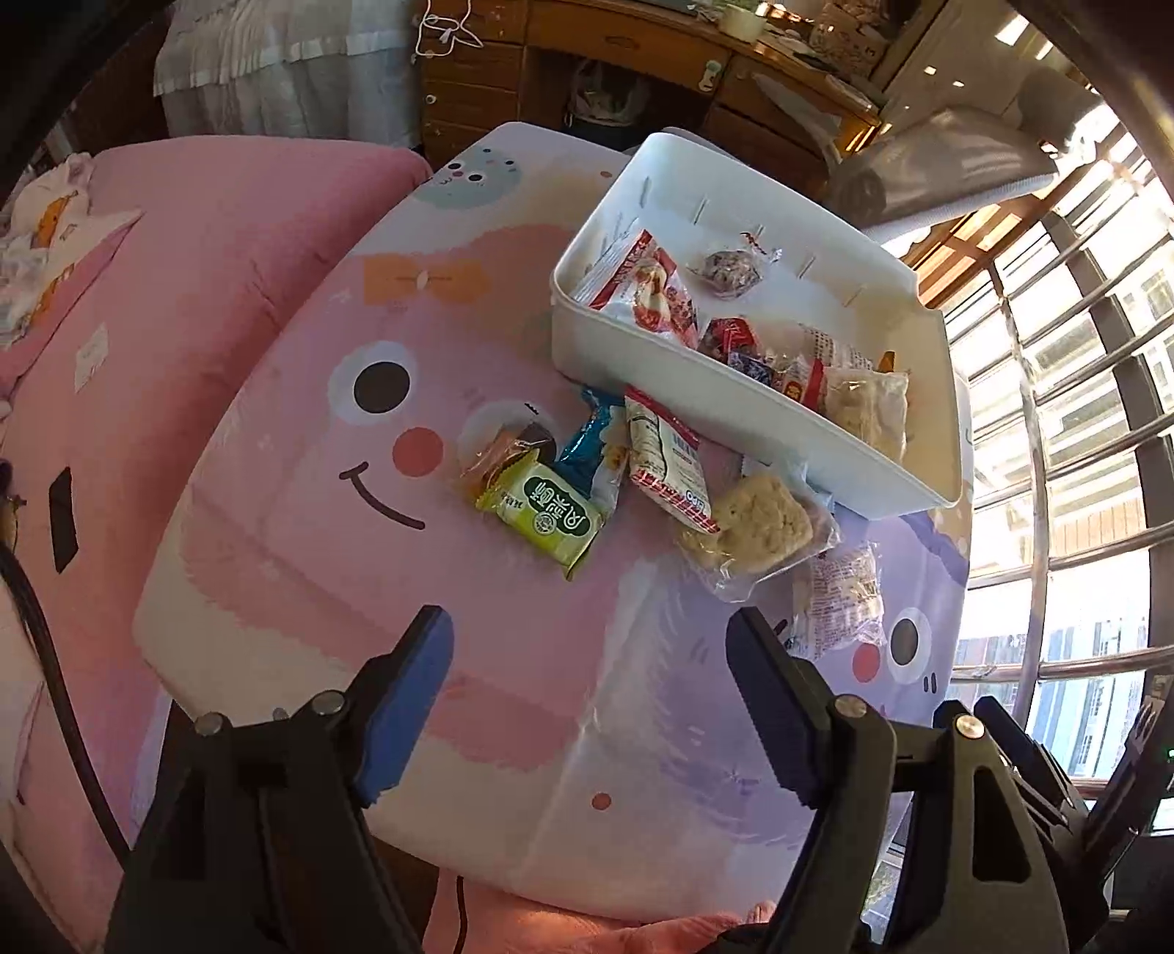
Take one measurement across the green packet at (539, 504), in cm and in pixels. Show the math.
Physical size ≈ 6.6 cm
Opposite edges: (500, 474), (590, 543)
Size in the image = √((590 - 500)² + (543 - 474)²) = 113 px
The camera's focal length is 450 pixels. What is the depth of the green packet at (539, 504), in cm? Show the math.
Distance = focal length × physical size / size in the image = 450 × 6.6 / 113 = 26.3 cm
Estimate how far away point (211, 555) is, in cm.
23.4
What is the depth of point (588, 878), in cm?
21.9
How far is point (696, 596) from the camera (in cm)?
28.2
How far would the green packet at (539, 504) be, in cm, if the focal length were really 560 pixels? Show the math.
Distance = focal length × physical size / size in the image = 560 × 6.6 / 113 = 32.7 cm
